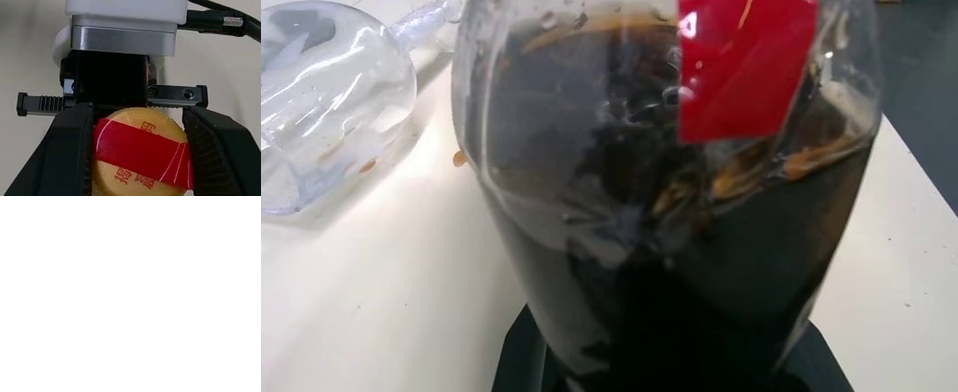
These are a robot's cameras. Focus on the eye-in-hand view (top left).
Question: Camera distance of the yellow cap @ (136, 183)?
Answer: It's 88 millimetres away.

Question: Camera distance of point (191, 113)?
Answer: It's 97 millimetres away.

Question: Camera distance of point (195, 177)?
Answer: It's 92 millimetres away.

Question: Camera distance of point (208, 126)?
Answer: It's 85 millimetres away.

Question: Camera distance of point (144, 126)?
Answer: It's 93 millimetres away.

Question: Camera distance of point (195, 188)?
Answer: It's 91 millimetres away.

Question: Depth reading at point (185, 103)?
Answer: Its depth is about 181 millimetres.

Question: Determine the distance from point (195, 188) to the yellow cap @ (136, 183).
Answer: Close to 15 millimetres.

